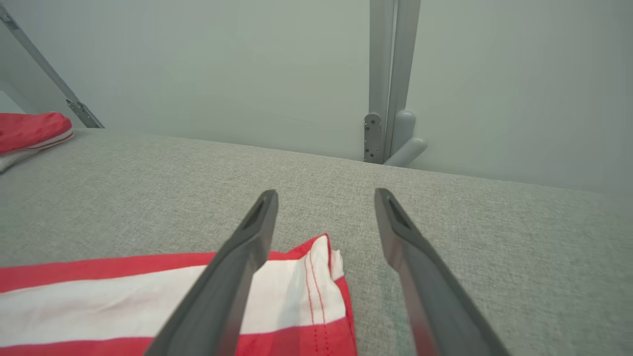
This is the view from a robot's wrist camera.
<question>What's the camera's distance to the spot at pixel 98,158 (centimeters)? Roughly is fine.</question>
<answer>Around 28 cm.</answer>
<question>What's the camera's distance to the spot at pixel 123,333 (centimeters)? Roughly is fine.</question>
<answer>Around 12 cm.</answer>
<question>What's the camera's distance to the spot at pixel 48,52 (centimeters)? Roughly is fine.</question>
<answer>Around 67 cm.</answer>
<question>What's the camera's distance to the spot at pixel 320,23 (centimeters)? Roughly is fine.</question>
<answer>Around 42 cm.</answer>
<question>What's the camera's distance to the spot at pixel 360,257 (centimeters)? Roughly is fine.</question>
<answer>Around 16 cm.</answer>
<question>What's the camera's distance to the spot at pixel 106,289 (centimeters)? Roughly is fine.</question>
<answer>Around 13 cm.</answer>
